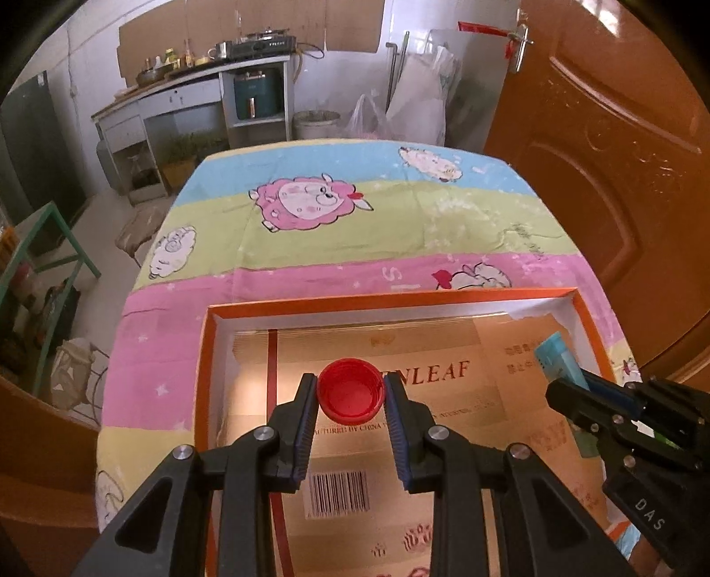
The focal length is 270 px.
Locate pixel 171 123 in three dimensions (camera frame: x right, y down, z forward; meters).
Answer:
(-1.138, -1.069, 1.200)

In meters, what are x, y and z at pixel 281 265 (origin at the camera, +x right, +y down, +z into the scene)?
(-0.061, -0.020, 0.224)

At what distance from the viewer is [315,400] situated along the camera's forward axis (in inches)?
4.21

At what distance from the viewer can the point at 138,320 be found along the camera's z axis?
6.99 inches

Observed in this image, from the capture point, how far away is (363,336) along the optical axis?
184 mm

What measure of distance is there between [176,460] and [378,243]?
0.732 feet

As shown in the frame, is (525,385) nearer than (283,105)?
Yes

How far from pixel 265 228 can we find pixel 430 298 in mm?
170

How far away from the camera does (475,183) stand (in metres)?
0.345

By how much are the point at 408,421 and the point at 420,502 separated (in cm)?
8.6

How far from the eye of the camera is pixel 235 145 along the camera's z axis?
50.14 inches

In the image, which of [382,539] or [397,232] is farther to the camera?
[397,232]

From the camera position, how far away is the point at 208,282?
0.684 ft

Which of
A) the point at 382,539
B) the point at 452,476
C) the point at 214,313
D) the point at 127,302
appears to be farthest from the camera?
the point at 127,302

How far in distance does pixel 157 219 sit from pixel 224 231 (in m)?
0.908

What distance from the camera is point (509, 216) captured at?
0.305 meters

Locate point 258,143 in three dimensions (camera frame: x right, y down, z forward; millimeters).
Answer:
(-549, -849, 1351)

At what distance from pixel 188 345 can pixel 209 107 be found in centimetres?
170.6

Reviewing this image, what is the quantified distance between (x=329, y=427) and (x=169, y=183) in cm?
181.7

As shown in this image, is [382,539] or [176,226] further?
[176,226]

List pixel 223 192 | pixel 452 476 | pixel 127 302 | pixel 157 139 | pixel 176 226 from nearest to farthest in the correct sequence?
pixel 452 476 < pixel 127 302 < pixel 176 226 < pixel 223 192 < pixel 157 139

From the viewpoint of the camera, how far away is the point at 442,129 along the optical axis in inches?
42.87

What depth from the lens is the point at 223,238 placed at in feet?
0.792
